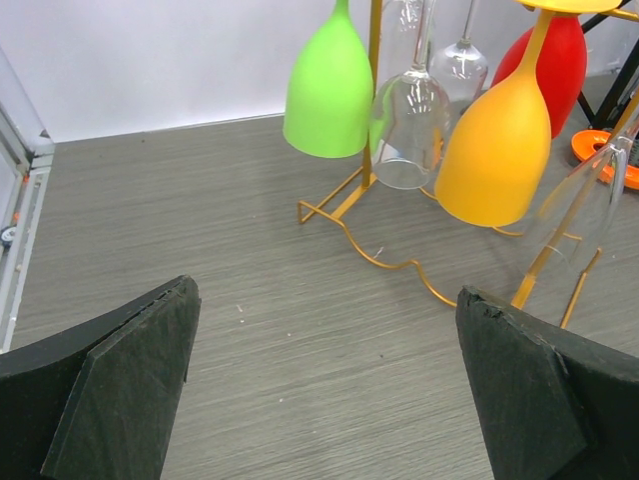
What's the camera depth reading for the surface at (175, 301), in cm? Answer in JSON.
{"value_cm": 12.7}
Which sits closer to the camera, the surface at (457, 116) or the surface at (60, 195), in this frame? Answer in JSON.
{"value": "surface at (457, 116)"}
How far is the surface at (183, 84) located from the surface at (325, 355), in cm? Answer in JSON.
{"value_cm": 50.0}
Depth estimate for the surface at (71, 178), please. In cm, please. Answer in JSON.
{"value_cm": 64.9}
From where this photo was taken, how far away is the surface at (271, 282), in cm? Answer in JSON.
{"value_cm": 52.5}
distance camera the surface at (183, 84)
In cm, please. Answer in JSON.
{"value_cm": 70.3}
